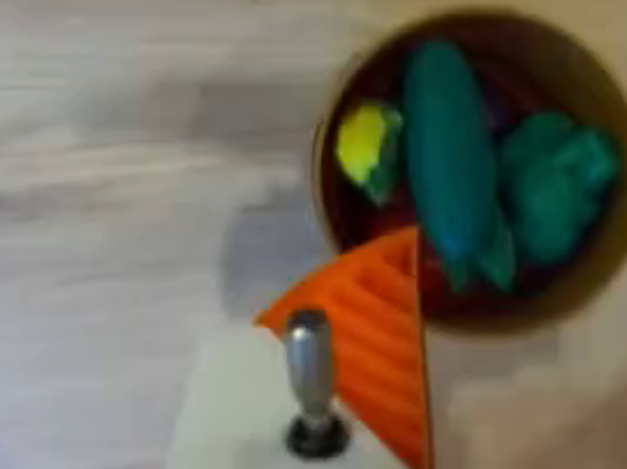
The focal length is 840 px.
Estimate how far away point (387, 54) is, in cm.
33.7
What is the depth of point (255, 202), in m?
0.411
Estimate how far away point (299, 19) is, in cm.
41.3
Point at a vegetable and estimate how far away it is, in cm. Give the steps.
Position in the image: (447, 158)
Opposite edges: (441, 43), (461, 290)
Span in pixels = √((461 - 441)² + (290 - 43)²) = 248 px
Real span ≈ 10.1 cm
Depth = focal length × real span / span in pixels = 840 × 10.1 / 248 = 34.2 cm
